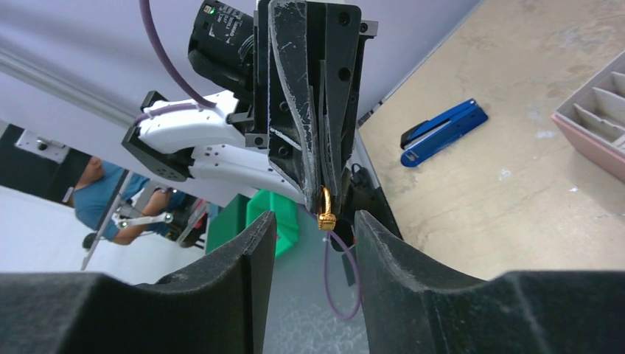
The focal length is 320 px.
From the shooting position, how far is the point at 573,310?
0.03m

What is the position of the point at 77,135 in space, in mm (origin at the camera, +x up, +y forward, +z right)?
(124, 837, -637)

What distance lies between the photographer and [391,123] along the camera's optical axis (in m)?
0.67

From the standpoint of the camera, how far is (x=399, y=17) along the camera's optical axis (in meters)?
0.66

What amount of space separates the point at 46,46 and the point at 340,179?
745 millimetres

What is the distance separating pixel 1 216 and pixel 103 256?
2.042 feet

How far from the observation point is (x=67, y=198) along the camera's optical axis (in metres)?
1.06

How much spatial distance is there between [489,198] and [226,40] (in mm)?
385

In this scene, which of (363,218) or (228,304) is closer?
(228,304)

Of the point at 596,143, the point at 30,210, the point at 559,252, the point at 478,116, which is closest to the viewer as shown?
the point at 596,143

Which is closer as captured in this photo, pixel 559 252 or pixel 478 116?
pixel 559 252

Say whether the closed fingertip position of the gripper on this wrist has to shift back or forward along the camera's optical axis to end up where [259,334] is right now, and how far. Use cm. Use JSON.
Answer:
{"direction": "back", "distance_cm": 5.0}

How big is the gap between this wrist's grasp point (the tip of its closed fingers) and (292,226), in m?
0.62

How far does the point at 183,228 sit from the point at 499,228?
1.64 m

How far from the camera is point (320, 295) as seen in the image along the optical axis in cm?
61.9

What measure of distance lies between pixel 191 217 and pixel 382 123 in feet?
4.33

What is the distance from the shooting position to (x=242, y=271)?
0.265 ft

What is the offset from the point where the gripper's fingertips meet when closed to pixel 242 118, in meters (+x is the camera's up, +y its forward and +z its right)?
(0.084, 0.193, -0.079)

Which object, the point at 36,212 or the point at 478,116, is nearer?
the point at 478,116

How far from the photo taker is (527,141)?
42.9 cm

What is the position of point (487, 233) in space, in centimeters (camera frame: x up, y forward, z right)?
(-6.8, 42.2, 22.4)

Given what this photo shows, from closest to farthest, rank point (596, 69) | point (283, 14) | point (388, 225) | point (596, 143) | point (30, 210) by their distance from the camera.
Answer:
point (283, 14) < point (596, 143) < point (596, 69) < point (388, 225) < point (30, 210)

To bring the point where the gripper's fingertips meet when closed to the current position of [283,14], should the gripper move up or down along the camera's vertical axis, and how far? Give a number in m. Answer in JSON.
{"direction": "up", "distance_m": 0.111}

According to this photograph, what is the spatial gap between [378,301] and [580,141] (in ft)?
1.19

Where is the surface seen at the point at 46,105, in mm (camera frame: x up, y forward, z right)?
(182, 753, -649)

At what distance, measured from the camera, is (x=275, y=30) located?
0.18 m

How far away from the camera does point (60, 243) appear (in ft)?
6.98
